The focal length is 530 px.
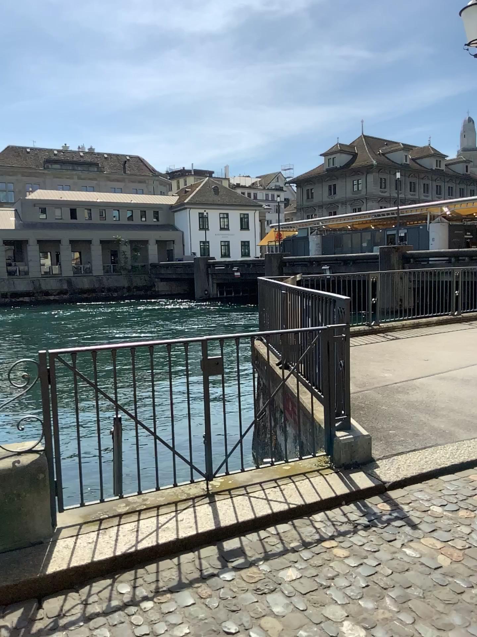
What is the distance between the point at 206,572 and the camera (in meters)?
2.65

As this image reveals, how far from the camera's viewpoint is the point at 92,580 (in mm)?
2674

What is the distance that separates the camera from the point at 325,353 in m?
3.99

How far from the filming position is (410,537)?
9.28ft

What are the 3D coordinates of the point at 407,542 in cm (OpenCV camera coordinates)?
(88, 119, 278)

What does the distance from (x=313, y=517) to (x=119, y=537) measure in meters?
1.13

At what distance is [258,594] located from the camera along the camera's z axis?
2439 mm

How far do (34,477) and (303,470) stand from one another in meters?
1.80

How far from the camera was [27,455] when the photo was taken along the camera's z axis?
2924 mm

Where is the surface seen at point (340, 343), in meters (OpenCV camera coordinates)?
(0.77, 0.20, 4.03)

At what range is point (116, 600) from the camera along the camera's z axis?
98.0 inches

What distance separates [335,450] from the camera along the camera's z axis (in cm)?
389

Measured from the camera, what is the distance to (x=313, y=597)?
2.39 metres

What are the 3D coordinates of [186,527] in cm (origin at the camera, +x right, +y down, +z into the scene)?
(-31, 123, 310)
